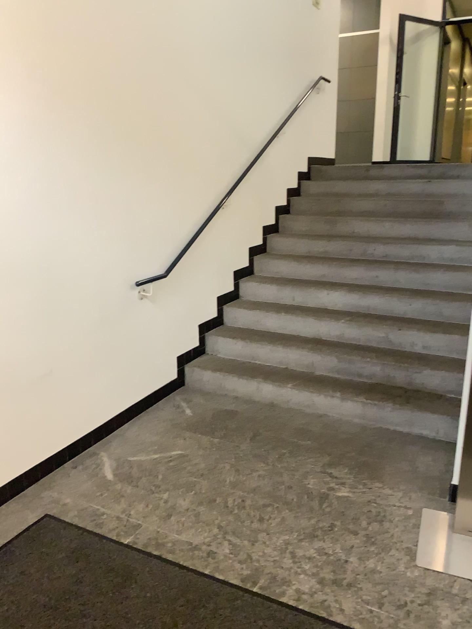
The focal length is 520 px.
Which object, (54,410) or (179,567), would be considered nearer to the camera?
(179,567)

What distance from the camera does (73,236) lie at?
273cm

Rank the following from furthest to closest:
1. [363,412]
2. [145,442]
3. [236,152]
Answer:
[236,152], [363,412], [145,442]

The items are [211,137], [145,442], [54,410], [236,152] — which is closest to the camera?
[54,410]

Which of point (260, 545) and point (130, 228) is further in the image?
point (130, 228)

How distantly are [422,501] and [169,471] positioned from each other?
1.26 meters

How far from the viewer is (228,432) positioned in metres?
3.19

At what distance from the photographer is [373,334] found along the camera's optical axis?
3.76m

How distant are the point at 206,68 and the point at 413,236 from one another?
7.34 feet

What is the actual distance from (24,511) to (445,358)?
8.71ft

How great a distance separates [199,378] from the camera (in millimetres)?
3779

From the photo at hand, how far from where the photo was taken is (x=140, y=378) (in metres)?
3.44

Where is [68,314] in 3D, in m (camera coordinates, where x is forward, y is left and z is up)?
(2.77, 0.88, -0.04)

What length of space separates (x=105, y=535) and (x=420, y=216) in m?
3.94

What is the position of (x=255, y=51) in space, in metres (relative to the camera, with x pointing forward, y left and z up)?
(4.47, -0.18, 2.18)

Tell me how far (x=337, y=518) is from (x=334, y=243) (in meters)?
2.79

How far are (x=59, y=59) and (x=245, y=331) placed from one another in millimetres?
2285

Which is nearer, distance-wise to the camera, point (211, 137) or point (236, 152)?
point (211, 137)

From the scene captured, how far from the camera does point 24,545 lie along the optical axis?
7.23 feet

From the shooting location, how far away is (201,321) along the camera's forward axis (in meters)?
4.12

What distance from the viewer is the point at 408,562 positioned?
209 cm

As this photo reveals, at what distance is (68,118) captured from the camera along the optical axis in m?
2.62

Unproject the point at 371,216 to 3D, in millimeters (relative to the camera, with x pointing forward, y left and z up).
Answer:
(4988, -1296, 870)
